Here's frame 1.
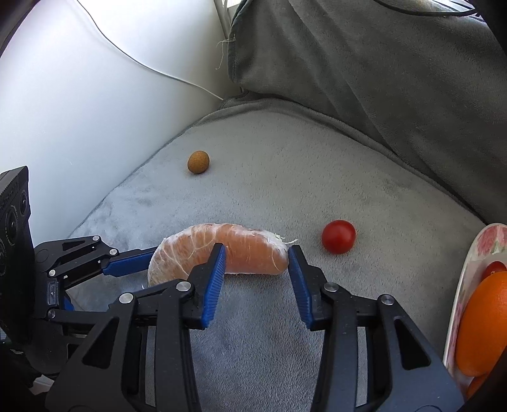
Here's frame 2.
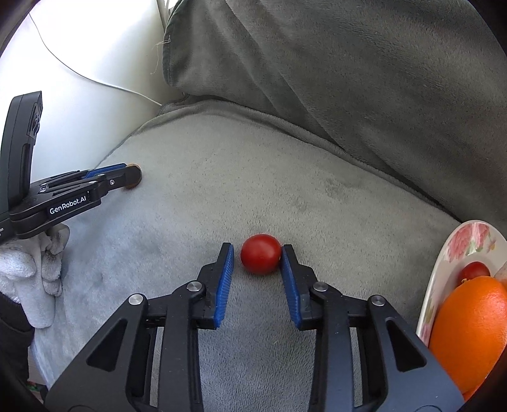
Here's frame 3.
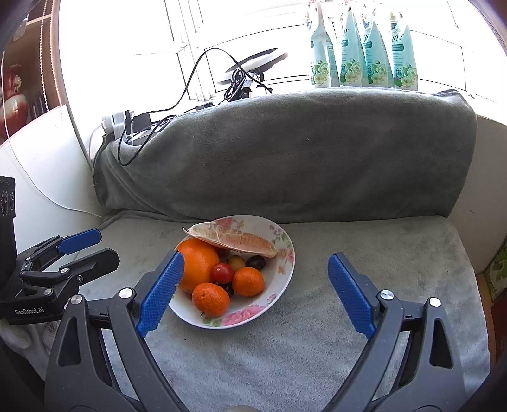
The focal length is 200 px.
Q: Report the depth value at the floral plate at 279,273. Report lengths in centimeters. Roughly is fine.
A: 21 centimetres
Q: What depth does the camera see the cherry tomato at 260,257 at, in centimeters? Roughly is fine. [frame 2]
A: 11 centimetres
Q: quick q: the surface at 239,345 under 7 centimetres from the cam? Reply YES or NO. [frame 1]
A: NO
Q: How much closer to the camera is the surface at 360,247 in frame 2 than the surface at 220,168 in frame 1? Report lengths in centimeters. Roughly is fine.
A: 10 centimetres
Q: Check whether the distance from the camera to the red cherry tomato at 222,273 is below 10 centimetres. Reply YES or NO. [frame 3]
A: NO
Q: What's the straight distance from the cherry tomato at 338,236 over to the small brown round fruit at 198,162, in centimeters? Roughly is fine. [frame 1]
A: 16 centimetres
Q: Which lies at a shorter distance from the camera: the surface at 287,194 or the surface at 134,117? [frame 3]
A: the surface at 287,194
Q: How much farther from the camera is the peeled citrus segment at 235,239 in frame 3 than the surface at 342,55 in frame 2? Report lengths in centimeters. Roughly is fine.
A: 14 centimetres
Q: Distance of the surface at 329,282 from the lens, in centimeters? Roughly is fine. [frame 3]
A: 21 centimetres
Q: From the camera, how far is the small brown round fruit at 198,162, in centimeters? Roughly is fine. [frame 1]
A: 21 centimetres
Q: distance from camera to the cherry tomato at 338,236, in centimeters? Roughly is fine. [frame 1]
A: 12 centimetres
